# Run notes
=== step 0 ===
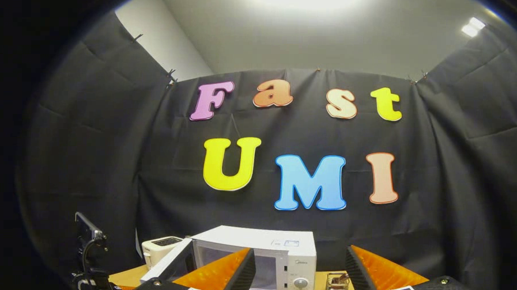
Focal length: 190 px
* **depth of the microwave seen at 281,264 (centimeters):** 42
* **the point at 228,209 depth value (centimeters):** 88
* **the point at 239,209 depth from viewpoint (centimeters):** 87
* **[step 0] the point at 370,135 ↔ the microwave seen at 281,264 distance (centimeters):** 84
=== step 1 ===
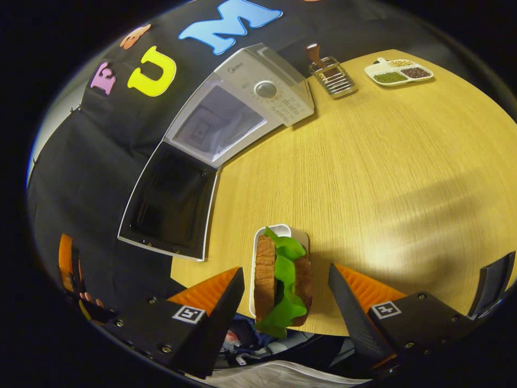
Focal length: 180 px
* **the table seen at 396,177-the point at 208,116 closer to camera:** table seen at 396,177
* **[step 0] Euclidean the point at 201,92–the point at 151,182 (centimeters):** 74
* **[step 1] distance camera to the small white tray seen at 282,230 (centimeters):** 23
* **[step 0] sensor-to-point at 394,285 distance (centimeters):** 5
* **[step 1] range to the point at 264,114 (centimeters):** 37
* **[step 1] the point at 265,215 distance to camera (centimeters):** 33
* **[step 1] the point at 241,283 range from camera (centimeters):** 13
